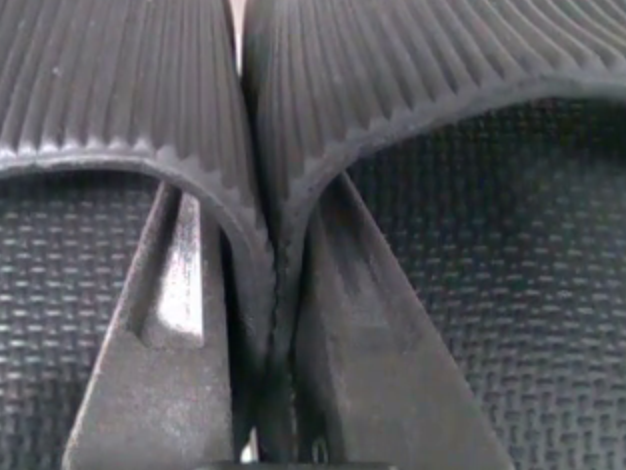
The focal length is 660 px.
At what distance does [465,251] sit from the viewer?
14.0 centimetres

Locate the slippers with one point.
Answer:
(11,65)

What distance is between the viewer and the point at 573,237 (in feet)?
0.49

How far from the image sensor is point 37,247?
0.378 ft

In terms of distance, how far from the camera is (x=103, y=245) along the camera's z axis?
118 millimetres
